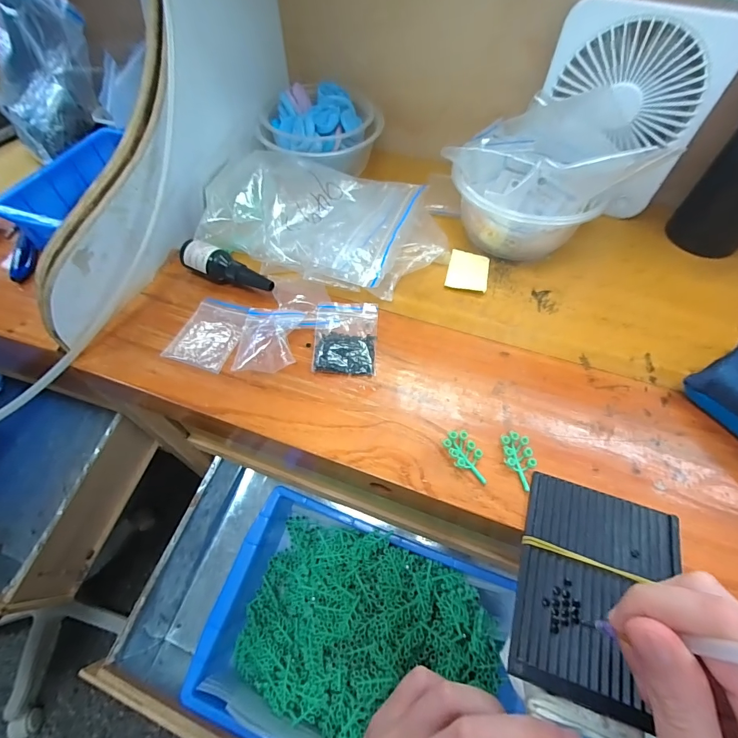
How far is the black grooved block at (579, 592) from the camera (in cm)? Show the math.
Endpoints: (612, 496), (576, 704)
Physical size ≈ 11.7 cm
Size in pixels = √((612 - 576)² + (704 - 496)²) = 211 px
Focal length ≈ 380 px
Distance from the camera = focal length · physical size / size in pixels = 380 · 11.7 / 211 = 21.1 cm
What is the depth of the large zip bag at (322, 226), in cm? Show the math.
Endpoints: (204, 194), (448, 253)
Physical size ≈ 22.8 cm
Size in pixels = √((448 - 204)² + (253 - 194)²) = 251 px
Distance from the camera = focal length · physical size / size in pixels = 380 · 22.8 / 251 = 34.5 cm
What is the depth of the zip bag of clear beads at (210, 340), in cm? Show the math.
Endpoints: (217, 300), (194, 367)
Physical size ≈ 5.7 cm
Size in pixels = √((217 - 194)² + (367 - 300)²) = 71 px
Distance from the camera = focal length · physical size / size in pixels = 380 · 5.7 / 71 = 30.5 cm
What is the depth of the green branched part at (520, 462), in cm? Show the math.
Endpoints: (507, 432), (529, 492)
Physical size ≈ 4.1 cm
Size in pixels = √((529 - 507)² + (492 - 432)²) = 64 px
Distance from the camera = focal length · physical size / size in pixels = 380 · 4.1 / 64 = 24.3 cm
